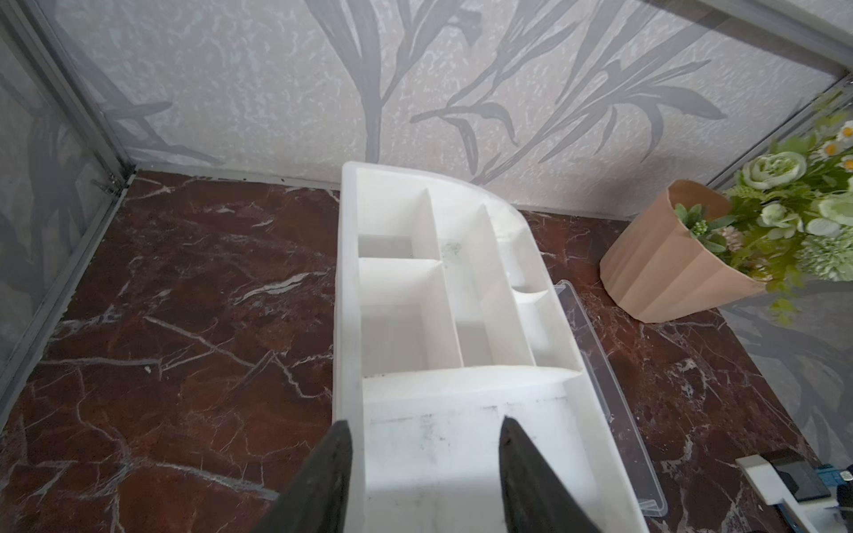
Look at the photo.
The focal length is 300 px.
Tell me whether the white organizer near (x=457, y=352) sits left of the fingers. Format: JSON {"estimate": false}
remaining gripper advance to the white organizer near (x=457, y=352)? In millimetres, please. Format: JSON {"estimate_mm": 61}
